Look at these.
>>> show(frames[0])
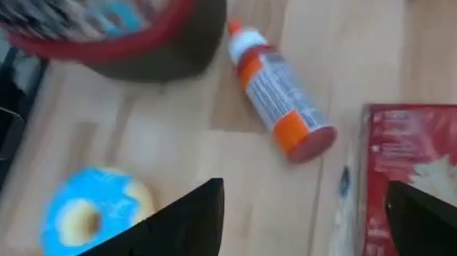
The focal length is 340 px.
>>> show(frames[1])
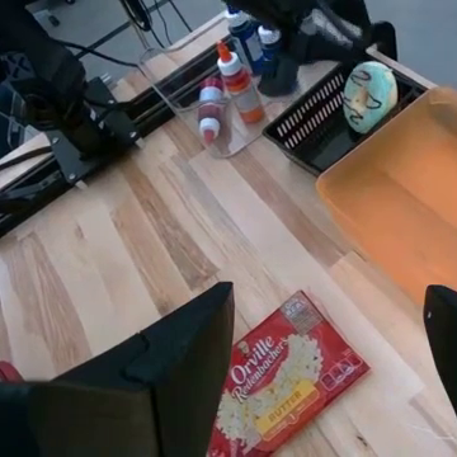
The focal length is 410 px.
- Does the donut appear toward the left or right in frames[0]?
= left
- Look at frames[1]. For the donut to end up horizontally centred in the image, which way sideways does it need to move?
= left
